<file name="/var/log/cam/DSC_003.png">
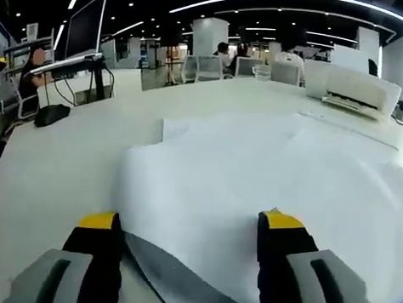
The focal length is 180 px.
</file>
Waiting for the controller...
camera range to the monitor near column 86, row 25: 43 centimetres
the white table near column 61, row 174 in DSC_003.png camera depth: 15 centimetres
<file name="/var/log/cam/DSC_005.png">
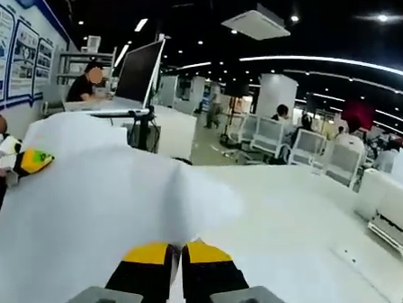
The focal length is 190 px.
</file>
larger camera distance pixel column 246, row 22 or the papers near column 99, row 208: pixel column 246, row 22
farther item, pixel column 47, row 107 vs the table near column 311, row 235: pixel column 47, row 107
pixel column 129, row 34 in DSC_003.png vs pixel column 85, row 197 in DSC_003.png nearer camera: pixel column 85, row 197 in DSC_003.png
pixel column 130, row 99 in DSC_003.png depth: 43 centimetres
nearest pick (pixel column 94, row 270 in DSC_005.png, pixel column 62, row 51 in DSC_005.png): pixel column 94, row 270 in DSC_005.png
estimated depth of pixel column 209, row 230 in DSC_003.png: 11 centimetres
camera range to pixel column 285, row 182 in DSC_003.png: 16 centimetres
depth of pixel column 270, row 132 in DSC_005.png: 289 centimetres
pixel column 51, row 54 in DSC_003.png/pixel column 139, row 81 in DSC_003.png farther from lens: pixel column 51, row 54 in DSC_003.png
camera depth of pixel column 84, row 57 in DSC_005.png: 359 centimetres
